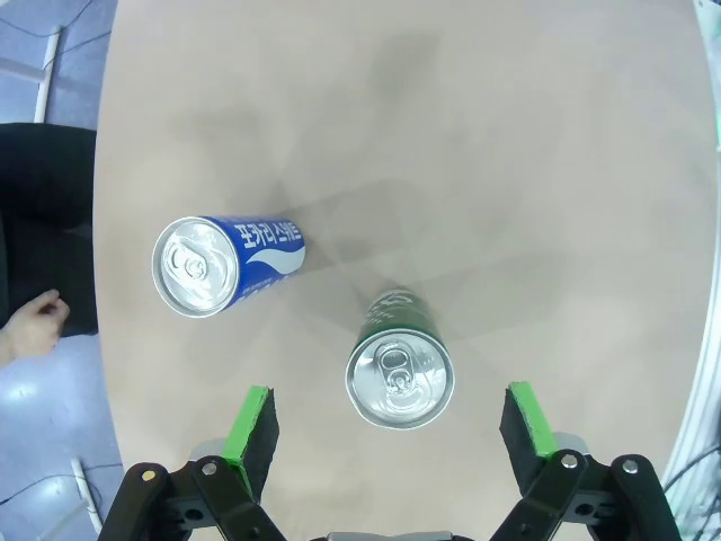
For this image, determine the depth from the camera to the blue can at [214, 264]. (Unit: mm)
198 mm

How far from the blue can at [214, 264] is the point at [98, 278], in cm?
24.2 cm

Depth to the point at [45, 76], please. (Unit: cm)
123.7 cm

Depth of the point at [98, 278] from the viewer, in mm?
351 mm

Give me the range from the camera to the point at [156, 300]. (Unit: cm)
34.4 cm

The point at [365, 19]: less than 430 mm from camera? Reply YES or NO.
YES

